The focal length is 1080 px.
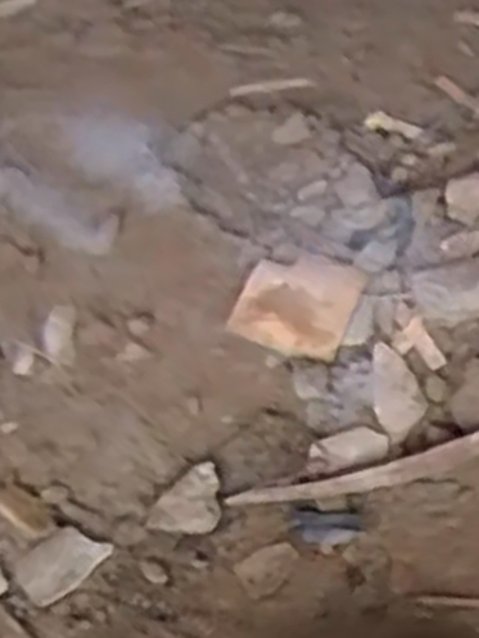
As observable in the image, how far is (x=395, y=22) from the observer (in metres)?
1.306

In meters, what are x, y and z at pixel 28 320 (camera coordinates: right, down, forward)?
(-0.200, 0.003, 1.044)

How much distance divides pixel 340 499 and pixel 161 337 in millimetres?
250

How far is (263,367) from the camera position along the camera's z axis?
99.6 cm

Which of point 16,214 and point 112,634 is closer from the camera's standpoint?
point 112,634

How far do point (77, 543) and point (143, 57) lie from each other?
0.600 metres

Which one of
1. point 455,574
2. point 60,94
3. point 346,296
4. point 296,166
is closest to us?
point 455,574

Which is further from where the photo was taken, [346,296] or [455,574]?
[346,296]

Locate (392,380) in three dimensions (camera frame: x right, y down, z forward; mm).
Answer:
(138, 55, 962)

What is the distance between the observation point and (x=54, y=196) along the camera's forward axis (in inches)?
45.41

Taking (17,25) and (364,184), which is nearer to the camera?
(364,184)

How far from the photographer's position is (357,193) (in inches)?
43.14

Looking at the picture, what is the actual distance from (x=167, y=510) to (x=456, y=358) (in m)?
0.294

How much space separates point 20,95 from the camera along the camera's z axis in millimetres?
1256

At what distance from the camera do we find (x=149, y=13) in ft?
4.307

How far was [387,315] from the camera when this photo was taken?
99.7 centimetres

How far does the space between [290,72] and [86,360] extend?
43.5 centimetres

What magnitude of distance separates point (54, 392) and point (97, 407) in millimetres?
44

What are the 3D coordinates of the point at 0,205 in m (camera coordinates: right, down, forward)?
(-0.250, -0.118, 1.167)

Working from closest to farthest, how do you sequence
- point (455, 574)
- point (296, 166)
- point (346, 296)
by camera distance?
point (455, 574) → point (346, 296) → point (296, 166)

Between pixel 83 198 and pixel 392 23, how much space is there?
44.5cm

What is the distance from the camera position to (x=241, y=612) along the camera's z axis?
2.840ft

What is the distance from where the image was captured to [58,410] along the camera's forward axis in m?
1.012
